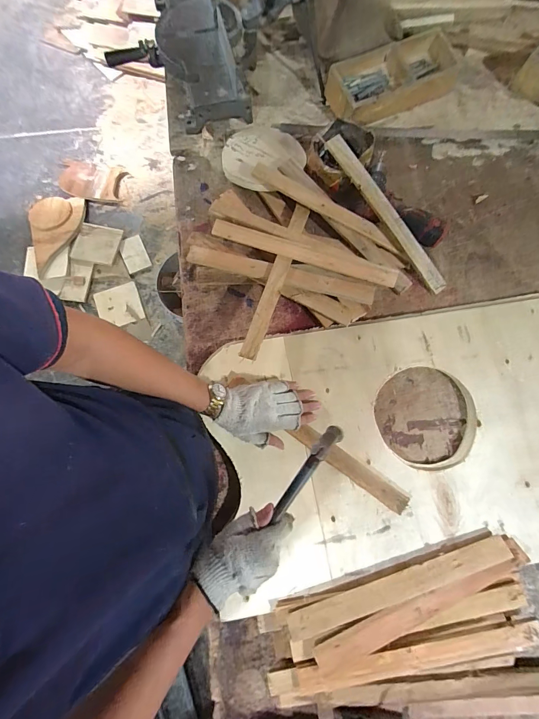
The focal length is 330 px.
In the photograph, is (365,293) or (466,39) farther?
(466,39)

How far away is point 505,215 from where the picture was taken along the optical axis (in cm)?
70.5

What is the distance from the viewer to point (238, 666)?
20.67 inches

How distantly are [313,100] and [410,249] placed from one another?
0.451m

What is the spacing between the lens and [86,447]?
1.046ft

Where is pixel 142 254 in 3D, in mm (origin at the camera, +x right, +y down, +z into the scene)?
(-576, -474, 1491)

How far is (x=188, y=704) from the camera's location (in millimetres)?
1080

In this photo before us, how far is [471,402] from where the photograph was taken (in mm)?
610

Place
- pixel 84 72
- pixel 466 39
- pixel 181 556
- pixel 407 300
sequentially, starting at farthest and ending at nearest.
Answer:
pixel 84 72
pixel 466 39
pixel 407 300
pixel 181 556

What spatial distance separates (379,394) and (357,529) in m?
0.239

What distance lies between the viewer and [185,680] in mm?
1100

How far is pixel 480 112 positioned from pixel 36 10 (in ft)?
8.150

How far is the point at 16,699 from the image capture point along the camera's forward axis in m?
0.176

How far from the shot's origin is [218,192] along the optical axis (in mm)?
737

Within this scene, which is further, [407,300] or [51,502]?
[407,300]

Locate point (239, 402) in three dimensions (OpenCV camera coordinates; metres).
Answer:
(-0.052, 0.074, 0.564)

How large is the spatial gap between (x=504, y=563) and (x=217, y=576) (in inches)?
17.79

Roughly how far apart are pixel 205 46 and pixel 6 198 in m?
1.361

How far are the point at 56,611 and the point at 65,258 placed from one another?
5.138 ft

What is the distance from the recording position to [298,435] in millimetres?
583

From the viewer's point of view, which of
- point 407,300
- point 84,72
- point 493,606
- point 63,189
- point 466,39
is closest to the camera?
point 493,606

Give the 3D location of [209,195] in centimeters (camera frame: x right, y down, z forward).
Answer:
(-13.6, -36.8, 74.2)

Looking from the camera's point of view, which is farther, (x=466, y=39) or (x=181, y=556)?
(x=466, y=39)
